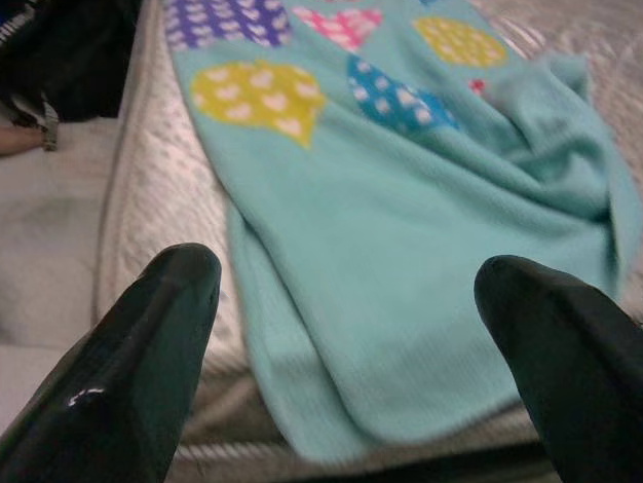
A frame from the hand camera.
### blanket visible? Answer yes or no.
Yes.

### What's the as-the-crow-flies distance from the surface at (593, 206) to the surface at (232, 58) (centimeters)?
Approximately 33.1 centimetres.

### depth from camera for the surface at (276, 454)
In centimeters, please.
Approximately 25.3 centimetres.

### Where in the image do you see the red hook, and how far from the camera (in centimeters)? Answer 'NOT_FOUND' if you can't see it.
NOT_FOUND

